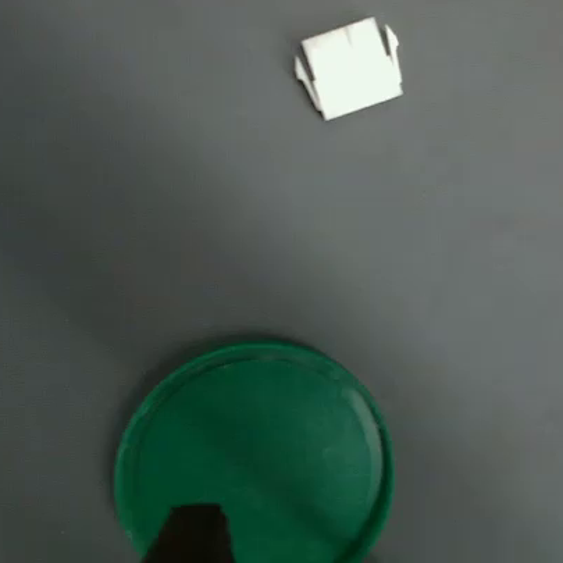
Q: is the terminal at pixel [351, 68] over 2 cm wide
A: Yes.
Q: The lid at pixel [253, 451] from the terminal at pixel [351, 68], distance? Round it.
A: 13 cm.
